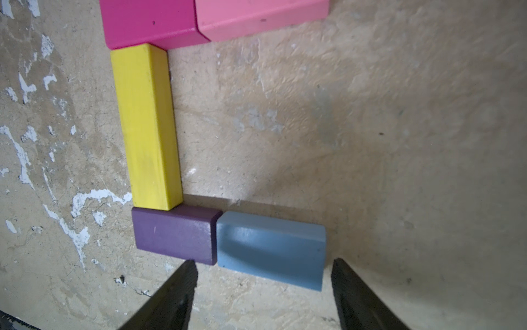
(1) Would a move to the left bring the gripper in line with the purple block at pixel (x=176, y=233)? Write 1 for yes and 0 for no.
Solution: 1
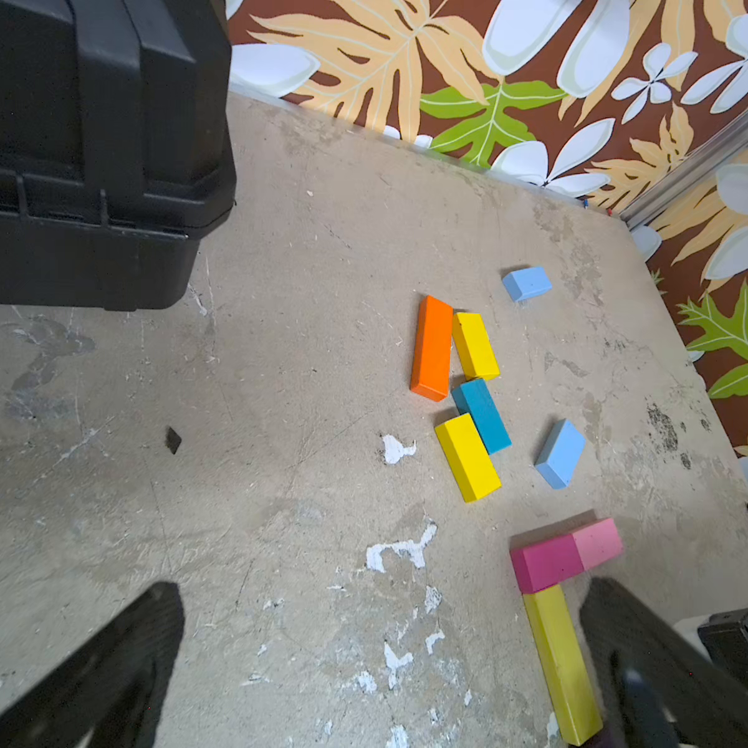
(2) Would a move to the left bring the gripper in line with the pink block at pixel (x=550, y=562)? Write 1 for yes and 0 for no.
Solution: 0
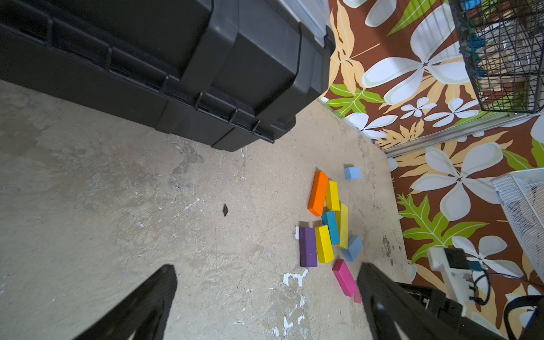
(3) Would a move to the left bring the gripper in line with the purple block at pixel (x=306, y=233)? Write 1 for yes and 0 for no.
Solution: 0
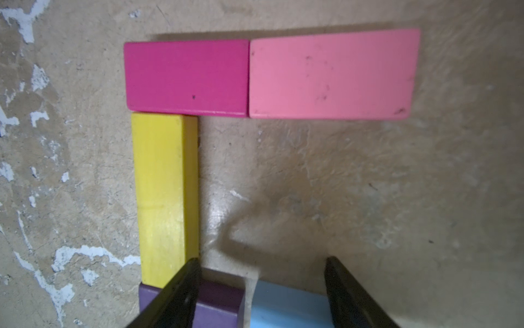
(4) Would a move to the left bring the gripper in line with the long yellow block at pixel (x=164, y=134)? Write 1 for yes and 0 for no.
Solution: 1
